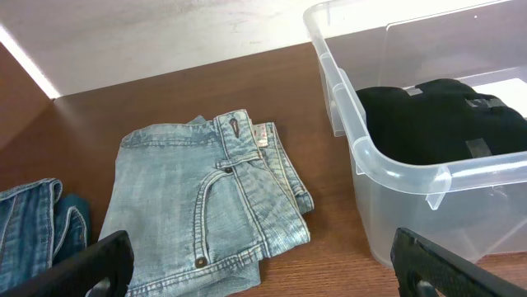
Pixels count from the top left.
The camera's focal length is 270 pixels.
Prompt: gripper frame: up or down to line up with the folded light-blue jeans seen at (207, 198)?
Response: Move the gripper down.

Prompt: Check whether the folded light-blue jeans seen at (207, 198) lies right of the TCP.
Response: Nope.

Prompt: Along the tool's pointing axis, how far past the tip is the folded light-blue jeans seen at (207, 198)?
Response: Looks like 15.3 centimetres.

